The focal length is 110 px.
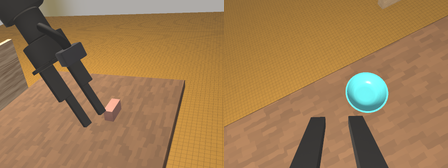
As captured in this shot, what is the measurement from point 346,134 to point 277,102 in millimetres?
175

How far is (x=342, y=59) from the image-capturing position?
1.350 m

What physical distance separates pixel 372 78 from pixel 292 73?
1.296 metres

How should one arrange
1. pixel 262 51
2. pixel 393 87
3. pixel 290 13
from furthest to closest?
1. pixel 290 13
2. pixel 262 51
3. pixel 393 87

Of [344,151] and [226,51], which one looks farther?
[226,51]

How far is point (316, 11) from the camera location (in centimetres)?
163.5

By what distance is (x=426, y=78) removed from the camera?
24.6cm

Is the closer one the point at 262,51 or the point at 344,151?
the point at 344,151

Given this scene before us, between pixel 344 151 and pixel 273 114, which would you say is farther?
pixel 273 114

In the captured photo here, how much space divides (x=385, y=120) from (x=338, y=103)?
0.102 metres

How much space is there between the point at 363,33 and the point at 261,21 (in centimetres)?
152.0

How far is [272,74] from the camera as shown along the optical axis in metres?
1.415

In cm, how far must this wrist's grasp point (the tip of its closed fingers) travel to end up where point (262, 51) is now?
179.8

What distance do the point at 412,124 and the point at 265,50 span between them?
180.1 centimetres

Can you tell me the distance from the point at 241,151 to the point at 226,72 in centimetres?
180.2

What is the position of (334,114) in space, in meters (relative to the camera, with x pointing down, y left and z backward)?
(0.067, 0.002, -0.248)

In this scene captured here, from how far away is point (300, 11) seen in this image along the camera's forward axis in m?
1.676

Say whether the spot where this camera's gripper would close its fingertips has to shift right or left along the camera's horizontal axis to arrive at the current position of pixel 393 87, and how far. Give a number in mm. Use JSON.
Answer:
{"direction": "right", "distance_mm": 123}

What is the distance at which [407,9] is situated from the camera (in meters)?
1.437

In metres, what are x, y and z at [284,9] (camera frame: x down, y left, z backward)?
(-1.133, 0.769, -1.736)

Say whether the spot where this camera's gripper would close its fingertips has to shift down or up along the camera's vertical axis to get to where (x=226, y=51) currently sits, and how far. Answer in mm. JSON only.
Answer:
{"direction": "up", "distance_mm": 506}

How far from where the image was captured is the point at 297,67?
1398 mm

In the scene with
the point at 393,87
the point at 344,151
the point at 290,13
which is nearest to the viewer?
the point at 344,151

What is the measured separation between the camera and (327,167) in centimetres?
22.1

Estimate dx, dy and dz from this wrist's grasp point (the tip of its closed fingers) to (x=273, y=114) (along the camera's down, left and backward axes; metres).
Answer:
(0.034, 0.147, -0.154)

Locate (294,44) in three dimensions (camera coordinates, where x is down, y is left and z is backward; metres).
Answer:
(-0.513, 0.542, -1.507)

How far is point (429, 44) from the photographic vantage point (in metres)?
0.267
